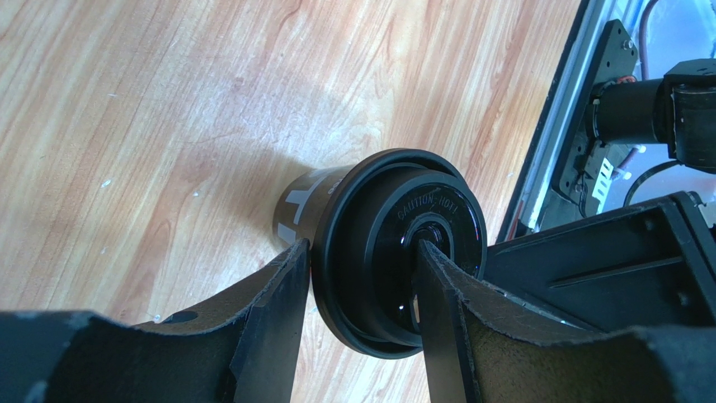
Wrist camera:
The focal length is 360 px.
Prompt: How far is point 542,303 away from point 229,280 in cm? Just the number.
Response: 16.7

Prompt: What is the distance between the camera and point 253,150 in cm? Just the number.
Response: 20.9

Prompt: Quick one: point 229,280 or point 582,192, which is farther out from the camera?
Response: point 582,192

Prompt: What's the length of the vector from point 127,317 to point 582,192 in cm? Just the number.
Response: 42.9

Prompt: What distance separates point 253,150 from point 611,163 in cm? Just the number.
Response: 42.1

